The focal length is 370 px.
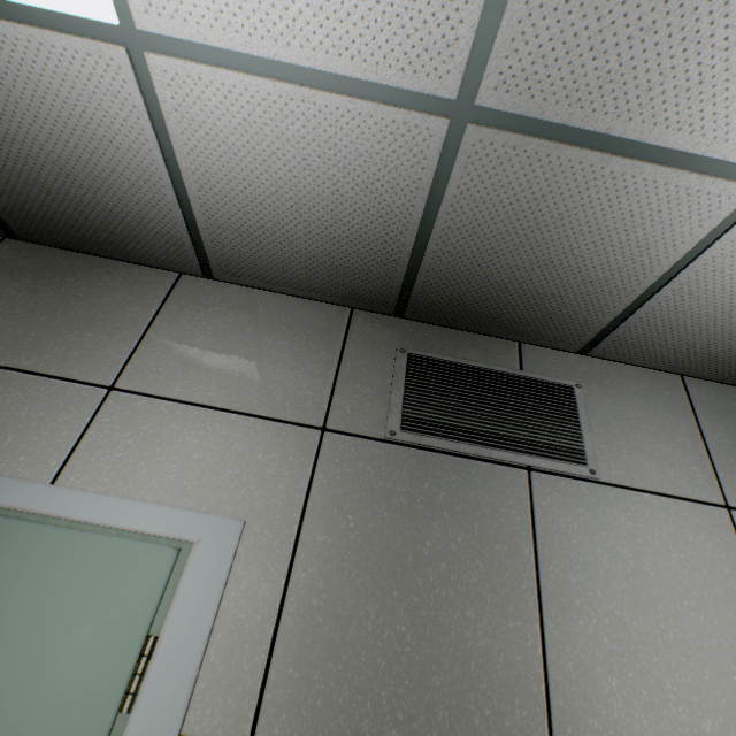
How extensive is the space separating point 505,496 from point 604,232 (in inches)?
43.2

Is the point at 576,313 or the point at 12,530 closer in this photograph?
the point at 12,530

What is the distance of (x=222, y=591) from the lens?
48.3 inches

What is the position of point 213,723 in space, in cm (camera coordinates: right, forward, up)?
(-45, 108, -104)

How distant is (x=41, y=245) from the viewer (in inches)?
75.2

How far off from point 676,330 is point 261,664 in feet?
7.14

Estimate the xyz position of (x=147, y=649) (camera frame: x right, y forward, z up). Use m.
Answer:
(-0.68, 1.13, -0.86)

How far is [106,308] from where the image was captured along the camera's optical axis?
176cm

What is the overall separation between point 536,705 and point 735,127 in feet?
6.09

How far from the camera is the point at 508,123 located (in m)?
1.13

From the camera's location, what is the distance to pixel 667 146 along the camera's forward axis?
43.6 inches

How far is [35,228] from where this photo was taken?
1.80 metres

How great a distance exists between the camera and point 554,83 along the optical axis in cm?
102

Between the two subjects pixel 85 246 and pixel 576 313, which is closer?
pixel 576 313

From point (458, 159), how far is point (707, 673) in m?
2.00

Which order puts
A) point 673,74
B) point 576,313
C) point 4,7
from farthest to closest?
point 576,313 → point 4,7 → point 673,74

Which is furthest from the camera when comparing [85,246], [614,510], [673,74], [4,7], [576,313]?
[85,246]

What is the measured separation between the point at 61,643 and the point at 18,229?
73.1 inches

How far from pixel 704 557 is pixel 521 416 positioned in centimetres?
89

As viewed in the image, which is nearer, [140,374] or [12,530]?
[12,530]

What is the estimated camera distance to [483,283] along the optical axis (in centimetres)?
166

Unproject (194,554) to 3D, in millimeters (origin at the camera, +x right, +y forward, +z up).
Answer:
(-598, 1271, -646)

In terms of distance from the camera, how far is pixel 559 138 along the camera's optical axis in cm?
115
